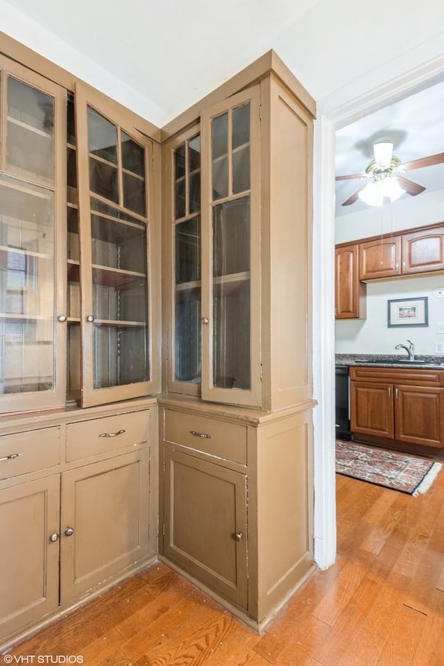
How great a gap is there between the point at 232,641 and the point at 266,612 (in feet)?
0.56

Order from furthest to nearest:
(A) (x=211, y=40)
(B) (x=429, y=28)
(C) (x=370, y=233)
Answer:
1. (C) (x=370, y=233)
2. (A) (x=211, y=40)
3. (B) (x=429, y=28)

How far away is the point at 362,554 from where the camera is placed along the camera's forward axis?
1.83m

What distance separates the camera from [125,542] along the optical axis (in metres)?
1.65

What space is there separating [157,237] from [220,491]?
139 centimetres

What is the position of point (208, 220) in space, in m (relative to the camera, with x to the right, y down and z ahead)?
(-0.07, -0.55, 1.63)

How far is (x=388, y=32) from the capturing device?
4.77 feet

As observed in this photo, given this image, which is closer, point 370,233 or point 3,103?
point 3,103

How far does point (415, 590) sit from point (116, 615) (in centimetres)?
136

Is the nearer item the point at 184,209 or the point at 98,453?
the point at 98,453

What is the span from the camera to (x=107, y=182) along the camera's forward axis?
1721 mm

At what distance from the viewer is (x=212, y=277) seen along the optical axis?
5.36 feet

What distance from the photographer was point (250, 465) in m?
1.38

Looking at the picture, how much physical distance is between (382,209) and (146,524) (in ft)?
13.4

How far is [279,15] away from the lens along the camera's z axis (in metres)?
1.57

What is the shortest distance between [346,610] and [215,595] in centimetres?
57

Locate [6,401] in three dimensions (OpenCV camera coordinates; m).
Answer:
(-0.88, 0.28, 1.36)

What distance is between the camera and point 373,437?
3680mm

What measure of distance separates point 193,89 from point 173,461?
211 centimetres

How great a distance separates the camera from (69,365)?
171cm

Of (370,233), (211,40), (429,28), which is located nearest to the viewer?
(429,28)

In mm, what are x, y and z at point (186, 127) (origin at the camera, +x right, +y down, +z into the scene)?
(-195, -1122, 1812)

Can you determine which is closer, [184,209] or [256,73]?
[256,73]
